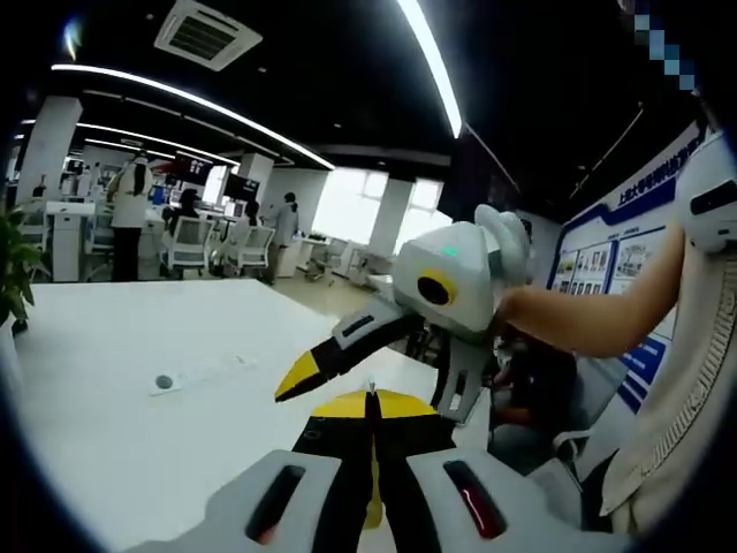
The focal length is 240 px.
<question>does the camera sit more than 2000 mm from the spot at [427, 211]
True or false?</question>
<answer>True.</answer>
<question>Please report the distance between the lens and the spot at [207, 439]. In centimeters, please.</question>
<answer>26.5 cm.</answer>
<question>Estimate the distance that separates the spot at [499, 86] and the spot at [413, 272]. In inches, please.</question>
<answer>104.8 in.</answer>
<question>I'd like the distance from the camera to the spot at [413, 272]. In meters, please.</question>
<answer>0.145 m.</answer>
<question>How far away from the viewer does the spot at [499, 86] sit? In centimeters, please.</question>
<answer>160.0 cm.</answer>
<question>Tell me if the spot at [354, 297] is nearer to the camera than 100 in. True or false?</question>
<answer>False.</answer>
